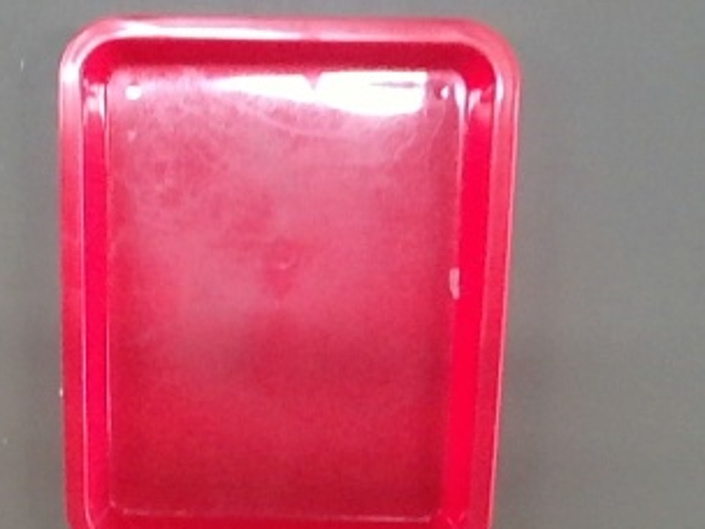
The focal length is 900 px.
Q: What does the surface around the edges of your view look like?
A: Plain dark grey surface
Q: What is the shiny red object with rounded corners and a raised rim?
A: A red plastic tray
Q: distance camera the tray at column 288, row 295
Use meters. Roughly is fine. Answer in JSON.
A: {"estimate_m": 0.56}
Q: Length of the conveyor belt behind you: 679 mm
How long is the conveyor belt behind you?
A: 679 mm
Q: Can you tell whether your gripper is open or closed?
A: No, my gripper isn't visible in this view, so I can't tell.
